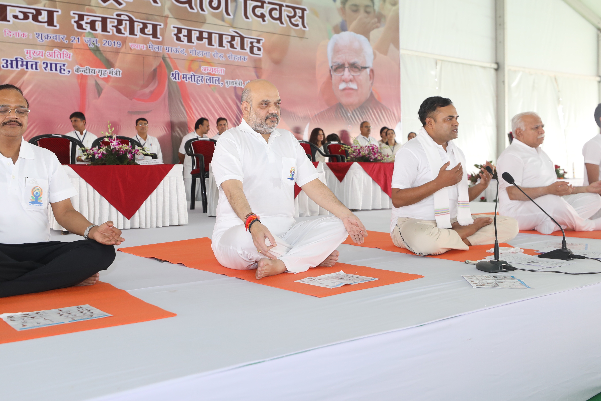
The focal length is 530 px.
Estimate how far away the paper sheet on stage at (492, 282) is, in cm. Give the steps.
Edges: (462, 275), (529, 287)
Physical span ≈ 27.5 cm
Span in the image = √((529 - 462)² + (287 - 275)²) = 68 px
Distance from the camera = focal length × physical span / span in the image = 530 × 27.5 / 68 = 214.3 cm
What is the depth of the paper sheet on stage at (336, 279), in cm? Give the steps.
Edges: (296, 281), (377, 279)
Physical span ≈ 35.1 cm
Span in the image = √((377 - 296)² + (281 - 279)²) = 81 px
Distance from the camera = focal length × physical span / span in the image = 530 × 35.1 / 81 = 229.7 cm
